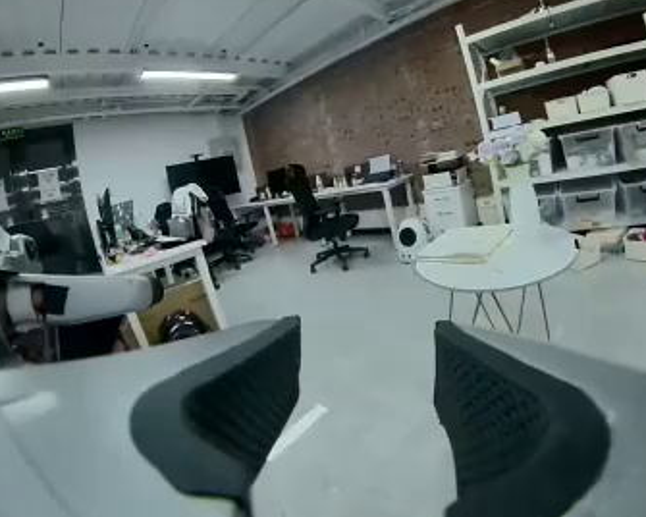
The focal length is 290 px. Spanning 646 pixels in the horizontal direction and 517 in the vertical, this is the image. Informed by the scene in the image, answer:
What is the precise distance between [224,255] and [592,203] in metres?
4.162

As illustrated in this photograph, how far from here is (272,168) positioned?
16.561ft

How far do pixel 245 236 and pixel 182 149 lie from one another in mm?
1877

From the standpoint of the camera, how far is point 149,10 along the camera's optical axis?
188.5cm

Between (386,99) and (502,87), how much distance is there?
1.472 metres

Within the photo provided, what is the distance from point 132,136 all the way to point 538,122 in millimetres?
5454

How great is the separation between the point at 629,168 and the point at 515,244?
65.56 inches

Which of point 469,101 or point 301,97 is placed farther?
point 301,97

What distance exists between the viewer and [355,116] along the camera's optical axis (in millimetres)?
3440

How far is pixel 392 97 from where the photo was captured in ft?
9.764

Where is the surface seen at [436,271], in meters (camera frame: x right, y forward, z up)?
(0.314, 0.788, -0.044)

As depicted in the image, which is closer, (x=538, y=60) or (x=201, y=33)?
(x=538, y=60)

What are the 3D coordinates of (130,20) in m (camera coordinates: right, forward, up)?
(-1.929, 1.938, 2.061)

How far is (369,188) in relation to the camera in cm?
299.7

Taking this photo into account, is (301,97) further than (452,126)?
Yes

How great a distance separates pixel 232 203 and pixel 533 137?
5.242 meters

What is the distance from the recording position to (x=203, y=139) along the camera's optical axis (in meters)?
4.876

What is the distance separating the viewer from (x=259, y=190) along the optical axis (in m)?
5.386

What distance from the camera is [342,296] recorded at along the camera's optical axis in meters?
2.392

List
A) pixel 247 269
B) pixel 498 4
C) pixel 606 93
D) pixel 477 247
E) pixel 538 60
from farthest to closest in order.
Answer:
pixel 247 269, pixel 498 4, pixel 538 60, pixel 606 93, pixel 477 247

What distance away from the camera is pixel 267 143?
492.0 cm

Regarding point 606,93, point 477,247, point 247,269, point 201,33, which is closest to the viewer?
point 477,247

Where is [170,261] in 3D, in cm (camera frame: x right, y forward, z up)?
(-86.4, 163.0, -4.3)
